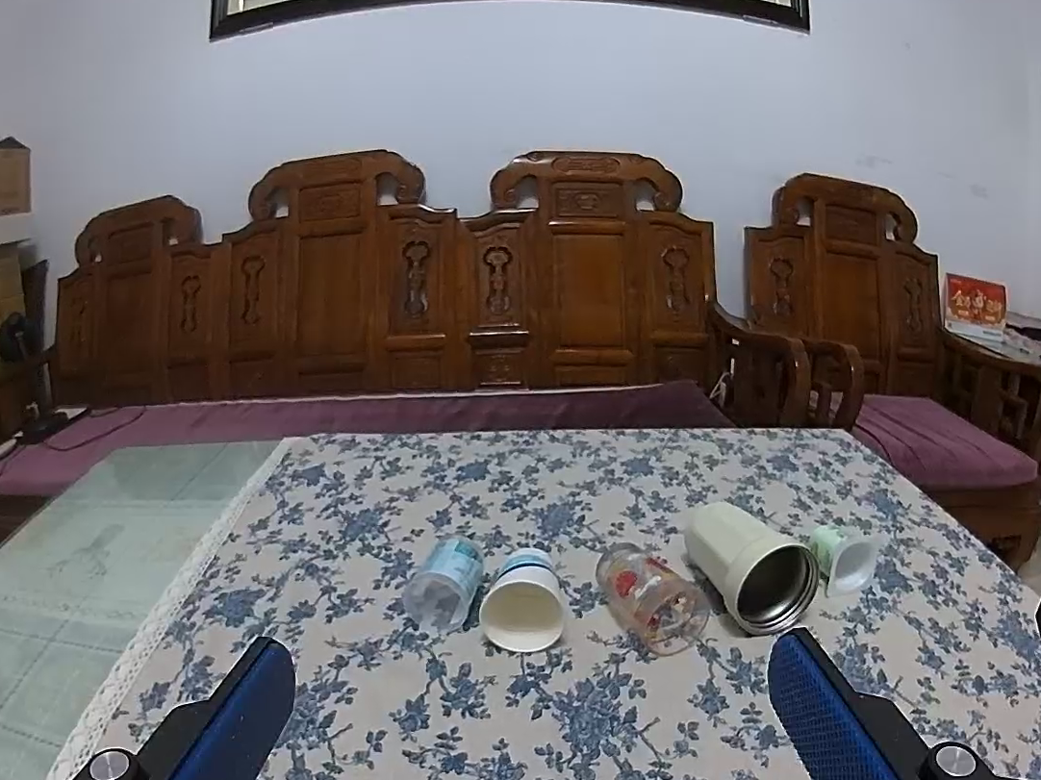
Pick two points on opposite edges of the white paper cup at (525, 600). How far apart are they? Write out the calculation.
Actual size ≈ 6.7 cm
Opposite edges: (485, 594), (565, 607)
Apparent size = √((565 - 485)² + (607 - 594)²) = 81 px
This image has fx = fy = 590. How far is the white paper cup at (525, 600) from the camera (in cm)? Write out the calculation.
Depth = focal length · actual size / apparent size = 590 · 6.7 / 81 = 48.8 cm
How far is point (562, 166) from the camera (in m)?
1.460
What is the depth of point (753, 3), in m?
1.252
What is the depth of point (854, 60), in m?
1.315
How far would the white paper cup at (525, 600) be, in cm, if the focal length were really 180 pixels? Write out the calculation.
Depth = focal length · actual size / apparent size = 180 · 6.7 / 81 = 14.9 cm
